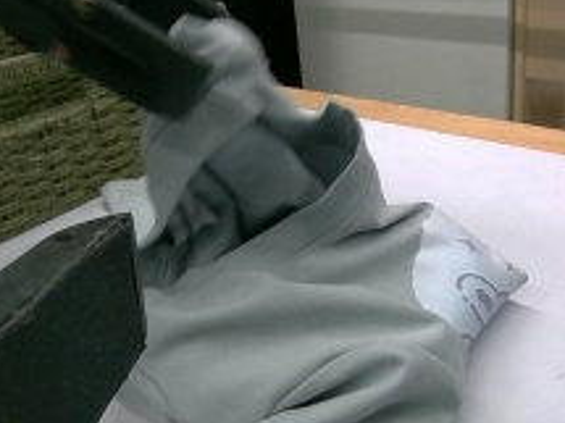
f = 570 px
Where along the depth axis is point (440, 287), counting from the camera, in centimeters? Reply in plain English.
From the viewpoint of this photo, point (440, 287) is 24.7 centimeters away.

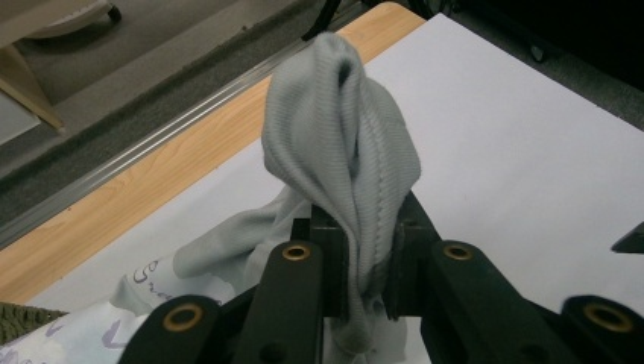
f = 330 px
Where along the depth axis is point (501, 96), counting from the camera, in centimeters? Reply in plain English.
From the viewpoint of this photo, point (501, 96) is 41.6 centimeters away.

